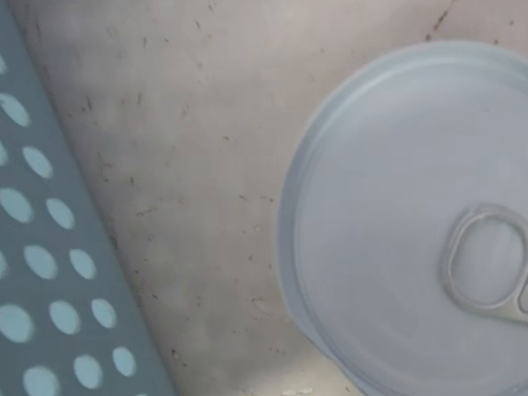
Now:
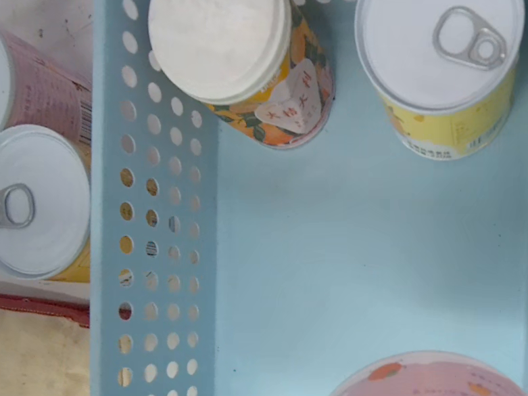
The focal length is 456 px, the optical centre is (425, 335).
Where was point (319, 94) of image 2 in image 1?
out of view
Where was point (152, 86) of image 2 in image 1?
out of view
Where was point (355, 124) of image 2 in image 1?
out of view
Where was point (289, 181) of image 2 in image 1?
out of view
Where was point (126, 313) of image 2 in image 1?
out of view
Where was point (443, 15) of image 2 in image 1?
out of view
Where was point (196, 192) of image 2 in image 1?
out of view
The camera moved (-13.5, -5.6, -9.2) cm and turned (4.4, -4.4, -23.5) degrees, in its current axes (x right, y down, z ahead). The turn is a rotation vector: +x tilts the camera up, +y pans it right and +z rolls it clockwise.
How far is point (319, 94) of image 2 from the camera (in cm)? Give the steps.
In image 1: out of view, so can't triangulate
Estimated depth: about 25.4 cm
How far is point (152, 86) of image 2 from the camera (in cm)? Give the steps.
In image 1: out of view, so can't triangulate
Estimated depth: about 22.9 cm
